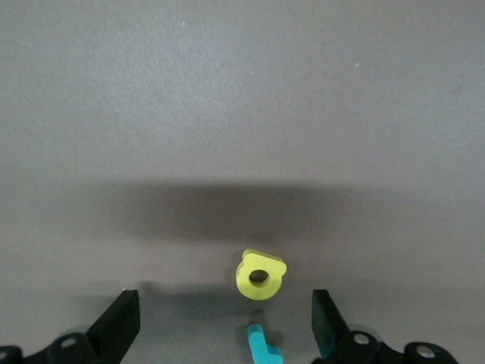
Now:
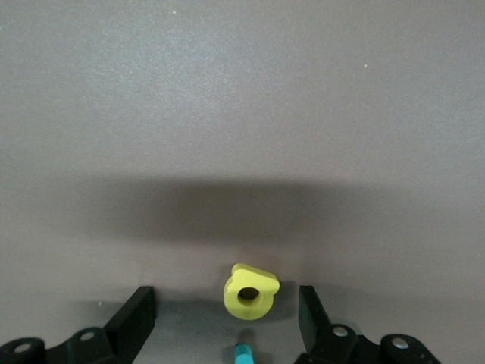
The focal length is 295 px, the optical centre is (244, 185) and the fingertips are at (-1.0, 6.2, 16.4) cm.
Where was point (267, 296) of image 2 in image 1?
[276, 278]
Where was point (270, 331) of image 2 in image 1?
[279, 310]
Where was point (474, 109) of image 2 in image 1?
[458, 100]
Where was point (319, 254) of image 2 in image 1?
[326, 247]
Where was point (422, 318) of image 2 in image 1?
[431, 304]
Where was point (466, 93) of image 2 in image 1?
[450, 86]
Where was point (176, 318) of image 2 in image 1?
[187, 303]
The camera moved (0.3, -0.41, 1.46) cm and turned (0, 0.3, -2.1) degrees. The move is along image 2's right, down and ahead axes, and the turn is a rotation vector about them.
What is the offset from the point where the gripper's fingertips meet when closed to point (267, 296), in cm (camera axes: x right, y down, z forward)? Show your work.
In image 1: (276, 278)
Lens distortion: small
Corrected for the turn = (276, 278) rotated by (0, -0.3, 2.1) degrees = (271, 279)
Parallax in y = 279 − 296 = -17 px
Pixels from centre = 279 − 185 = 94 px
Depth = (focal length × move down − pixels from centre × move ahead) / parallax = (295 × (-0.41) − 94 × 1.46) / (-17) = (-120.95 − 137.24) / (-17) = -258.19 / (-17) = 15.2 cm
Right of the camera = (x − centre x) × depth / focal length = (267 − 244) × 15.2 / 295 = 1.2 cm
Down from the camera = (y − centre y) × depth / focal length = (296 − 185) × 15.2 / 295 = 5.7 cm
From the fingertips = (right, down, depth) − fingertips = (1.2, 5.7, 15.2) − (-1.0, 6.2, 16.4) = (2.2, -0.5, -1.2) cm
If I closed now, would that point be between the fingertips? maybe
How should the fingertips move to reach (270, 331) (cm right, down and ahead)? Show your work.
In image 1: (279, 310)
Lens distortion: small
Corrected for the turn = (279, 310) rotated by (0, -0.3, 2.1) degrees = (273, 311)
Parallax in y = 311 − 331 = -20 px
Pixels from centre = 311 − 185 = 126 px
Depth = (focal length × move down − pixels from centre × move ahead) / parallax = (295 × (-0.41) − 126 × 1.46) / (-20) = (-120.95 − 183.96) / (-20) = -304.91 / (-20) = 15.2 cm
Right of the camera = (x − centre x) × depth / focal length = (270 − 244) × 15.2 / 295 = 1.3 cm
Down from the camera = (y − centre y) × depth / focal length = (331 − 185) × 15.2 / 295 = 7.5 cm
From the fingertips = (right, down, depth) − fingertips = (1.3, 7.5, 15.2) − (-1.0, 6.2, 16.4) = (2.3, 1.3, -1.2) cm
If I closed now, would that point be between the fingertips? maybe
